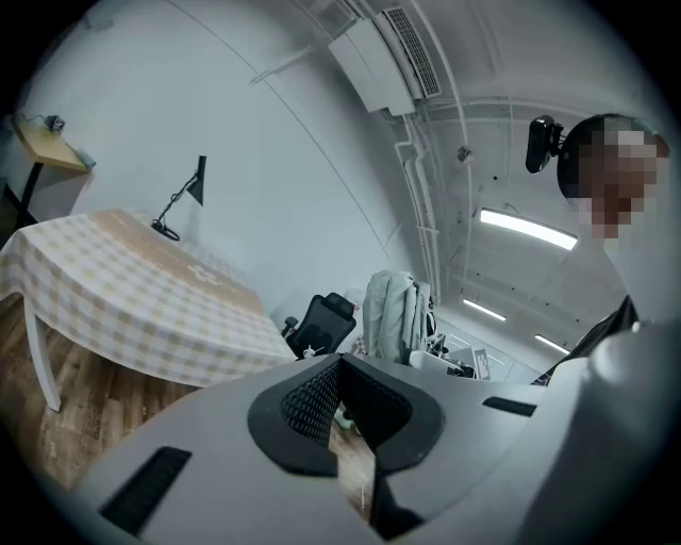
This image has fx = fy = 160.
How far from the umbrella @ 396,314 is the surface at 239,308?
0.75 meters
Report the depth value at the umbrella @ 396,314.
0.20 meters
From this vantage point, how far off is the surface at 400,149?
1.50 meters
